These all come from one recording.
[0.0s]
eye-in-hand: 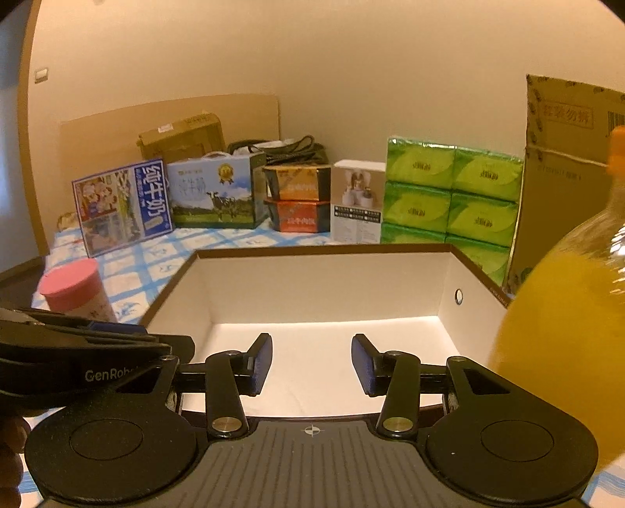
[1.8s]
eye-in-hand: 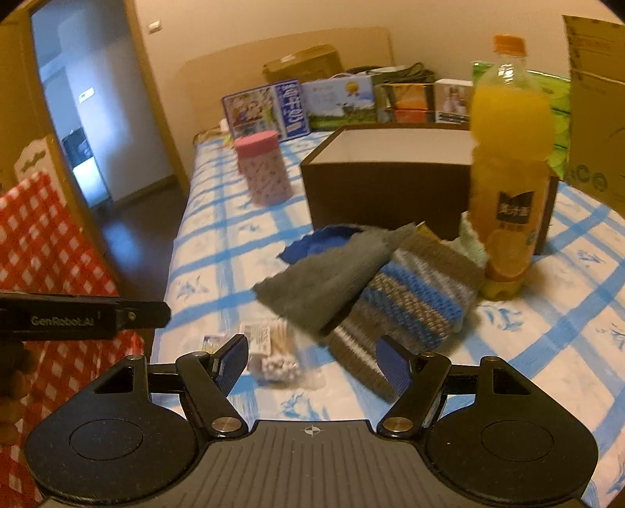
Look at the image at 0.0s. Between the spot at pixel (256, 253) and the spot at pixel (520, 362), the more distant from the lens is the spot at pixel (256, 253).
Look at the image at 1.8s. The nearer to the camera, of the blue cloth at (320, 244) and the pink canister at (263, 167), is the blue cloth.
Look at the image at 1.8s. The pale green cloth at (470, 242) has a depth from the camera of 276 millimetres.
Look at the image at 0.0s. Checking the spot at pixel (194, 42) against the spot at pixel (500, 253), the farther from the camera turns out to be the spot at pixel (194, 42).
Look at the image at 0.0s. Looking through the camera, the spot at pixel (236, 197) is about 765 millimetres away.
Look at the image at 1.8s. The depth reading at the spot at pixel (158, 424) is 55 millimetres.
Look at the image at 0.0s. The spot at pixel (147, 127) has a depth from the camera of 1224 millimetres.
